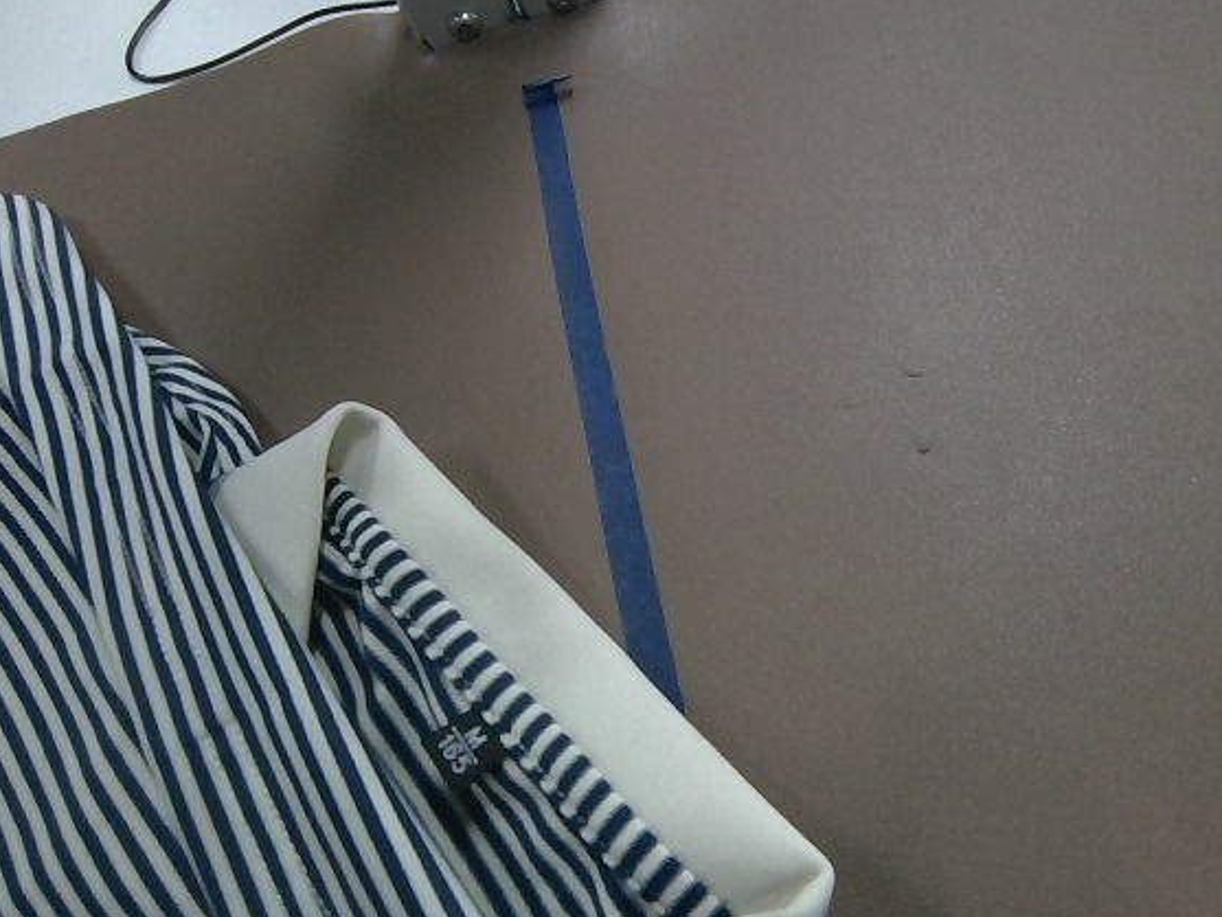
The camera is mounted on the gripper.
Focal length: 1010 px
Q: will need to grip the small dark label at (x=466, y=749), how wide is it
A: Around 0.6 in
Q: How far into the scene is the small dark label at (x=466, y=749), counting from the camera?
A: Around 8.5 in
